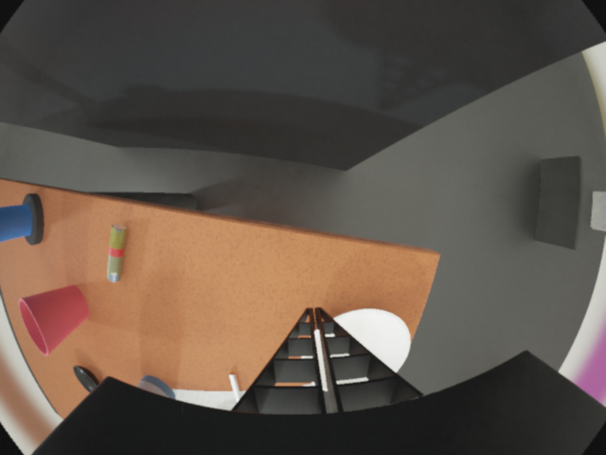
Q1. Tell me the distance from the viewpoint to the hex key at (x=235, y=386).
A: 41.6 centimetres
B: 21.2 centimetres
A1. B

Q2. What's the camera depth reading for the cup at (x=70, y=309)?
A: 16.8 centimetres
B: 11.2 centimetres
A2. A

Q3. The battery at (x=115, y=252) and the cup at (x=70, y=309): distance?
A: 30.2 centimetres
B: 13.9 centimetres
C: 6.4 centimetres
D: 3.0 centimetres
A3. B

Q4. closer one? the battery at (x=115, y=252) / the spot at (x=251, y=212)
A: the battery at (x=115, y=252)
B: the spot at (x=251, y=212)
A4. A

